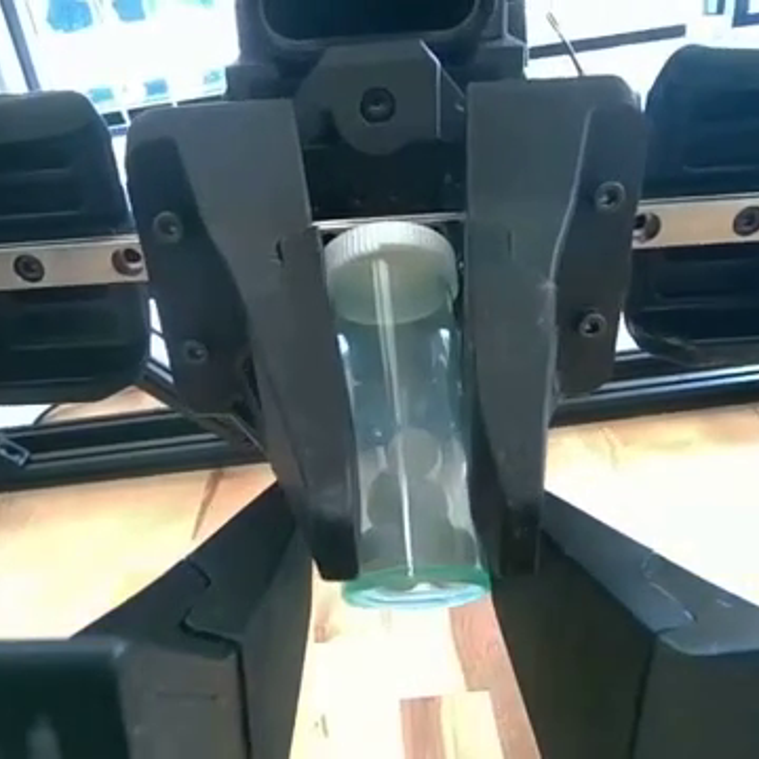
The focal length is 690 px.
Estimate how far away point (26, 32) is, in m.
2.913
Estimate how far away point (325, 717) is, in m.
0.332
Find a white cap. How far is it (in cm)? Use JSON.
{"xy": [397, 243], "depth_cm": 10.6}
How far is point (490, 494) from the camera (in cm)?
8.7
